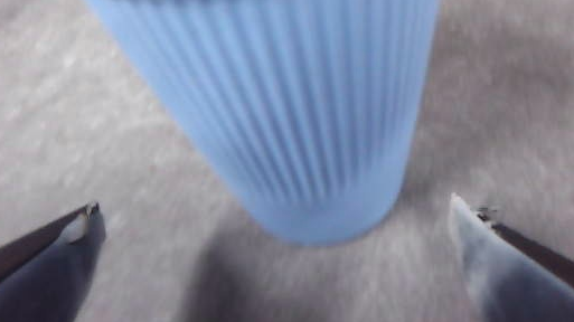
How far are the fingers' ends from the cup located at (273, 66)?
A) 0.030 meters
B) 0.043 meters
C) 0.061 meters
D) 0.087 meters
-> C
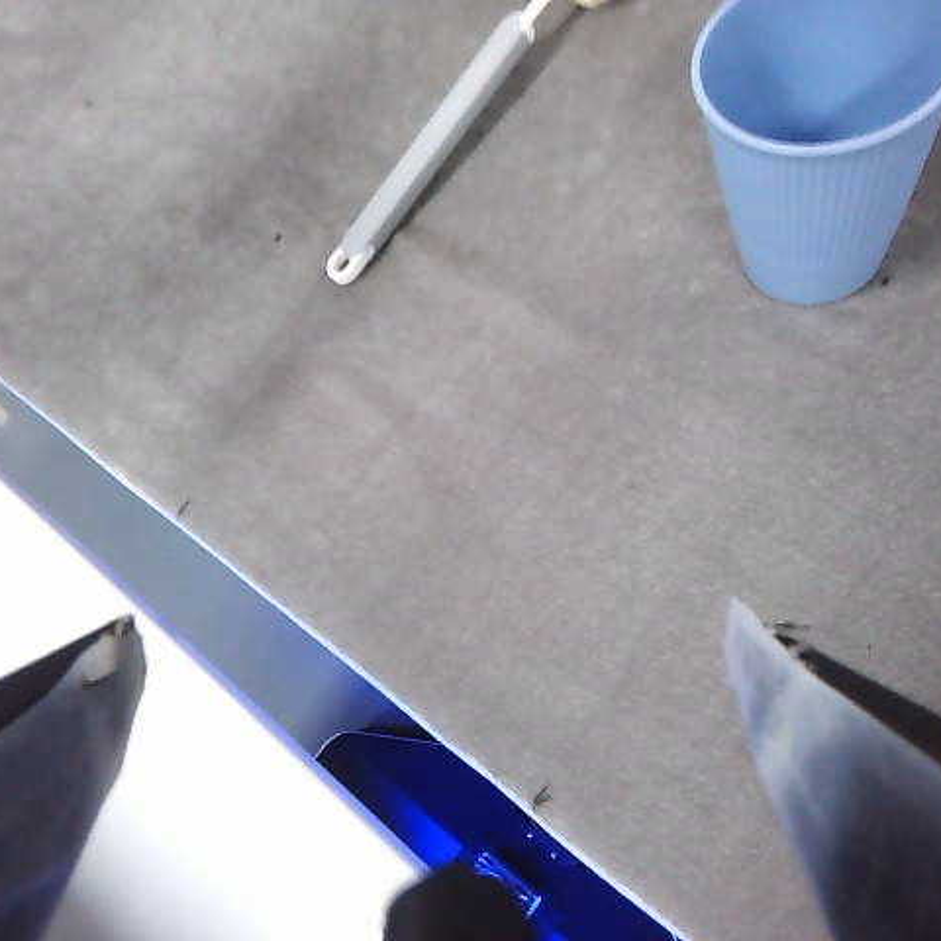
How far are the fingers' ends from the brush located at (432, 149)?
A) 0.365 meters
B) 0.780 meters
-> A
